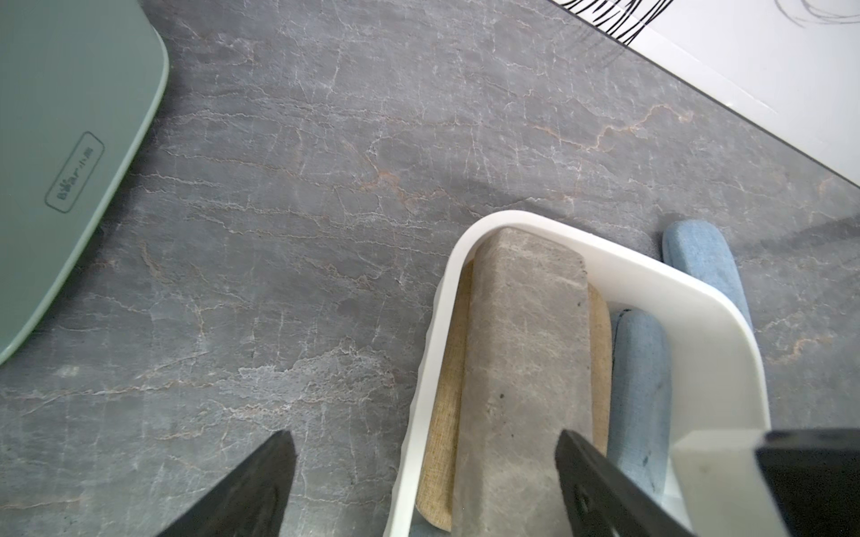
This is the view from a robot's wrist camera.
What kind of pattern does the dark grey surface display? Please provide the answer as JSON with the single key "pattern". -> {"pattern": "marble-like veining"}
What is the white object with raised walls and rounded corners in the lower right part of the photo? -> It is a white open-topped bin.
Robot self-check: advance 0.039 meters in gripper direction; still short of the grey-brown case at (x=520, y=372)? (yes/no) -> Yes
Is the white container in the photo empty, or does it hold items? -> It holds items
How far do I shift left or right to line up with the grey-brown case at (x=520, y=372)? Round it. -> Compared with the fingertips, the grey-brown case at (x=520, y=372) sits off to the side by 0.05 meters to the right.
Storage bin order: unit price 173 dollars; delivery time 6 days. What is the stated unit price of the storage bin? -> 173 dollars
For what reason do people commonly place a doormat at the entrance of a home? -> A doormat allows people to wipe dirt and moisture from their shoes before entering.
